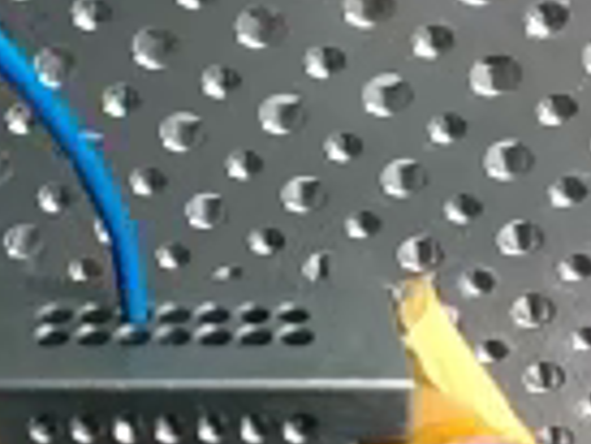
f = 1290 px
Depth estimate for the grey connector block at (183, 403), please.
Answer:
0.12m or so.
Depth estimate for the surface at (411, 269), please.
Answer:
0.28m or so.
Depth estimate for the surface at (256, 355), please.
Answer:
0.12m or so.
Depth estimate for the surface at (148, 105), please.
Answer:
0.25m or so.
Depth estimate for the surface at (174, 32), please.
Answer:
0.24m or so.
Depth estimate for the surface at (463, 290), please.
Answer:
0.28m or so.
